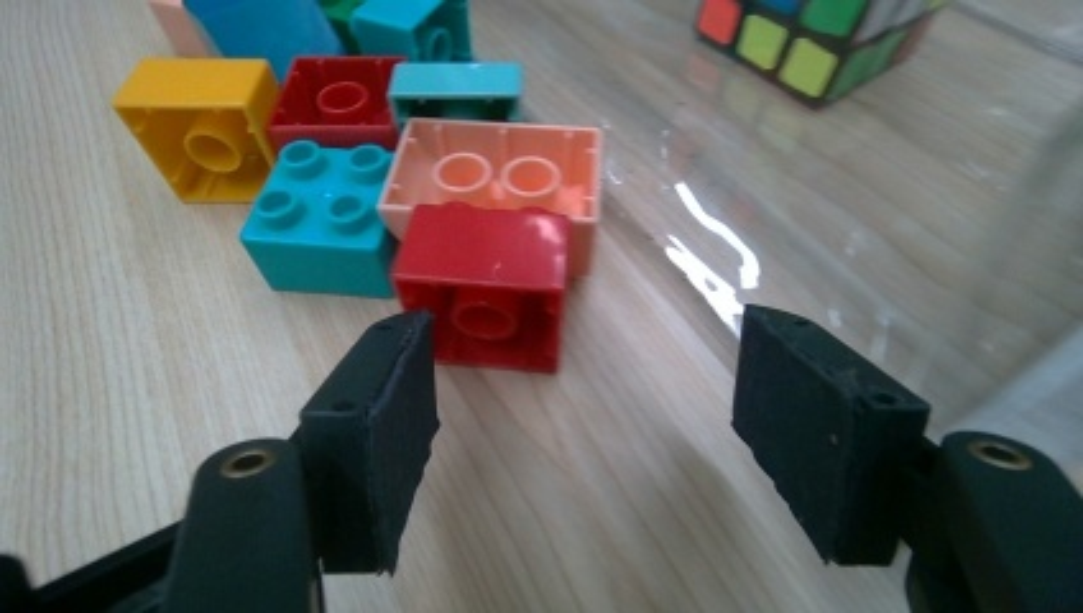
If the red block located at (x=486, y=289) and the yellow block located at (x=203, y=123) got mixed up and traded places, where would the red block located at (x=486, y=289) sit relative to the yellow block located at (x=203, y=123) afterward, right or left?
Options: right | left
left

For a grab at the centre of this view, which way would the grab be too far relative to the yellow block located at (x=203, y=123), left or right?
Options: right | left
right

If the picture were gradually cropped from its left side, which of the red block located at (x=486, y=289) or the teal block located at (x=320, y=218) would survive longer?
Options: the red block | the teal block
the red block

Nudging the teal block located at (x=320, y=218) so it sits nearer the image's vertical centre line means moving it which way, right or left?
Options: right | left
right

